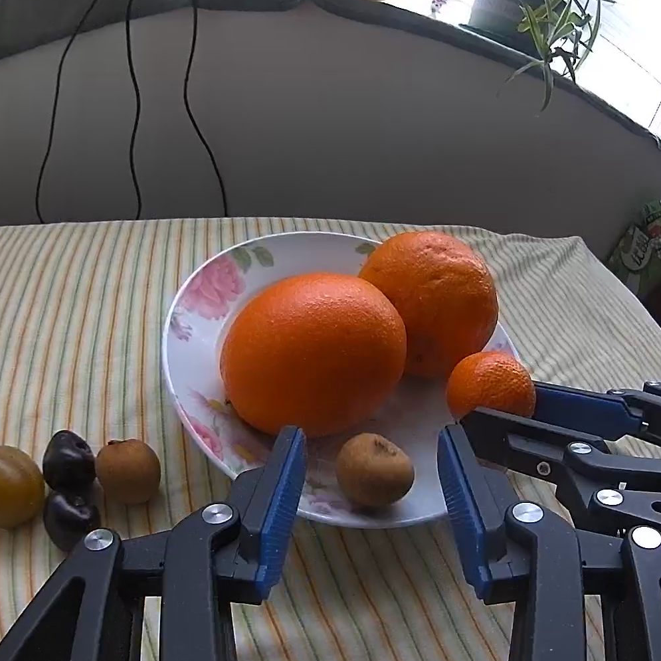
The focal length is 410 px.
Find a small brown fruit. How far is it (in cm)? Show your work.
Position in the image: (375, 470)
Edge pixels: (336, 471), (414, 471)
Apparent span = 414 - 336 = 78 px
Actual span ≈ 2.6 cm
Depth = focal length · actual span / apparent span = 410 · 2.6 / 78 = 13.7 cm
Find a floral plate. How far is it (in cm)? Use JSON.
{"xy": [193, 315], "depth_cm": 18.0}
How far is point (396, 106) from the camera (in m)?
0.435
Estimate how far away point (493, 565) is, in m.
0.067
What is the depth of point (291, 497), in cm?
9.6
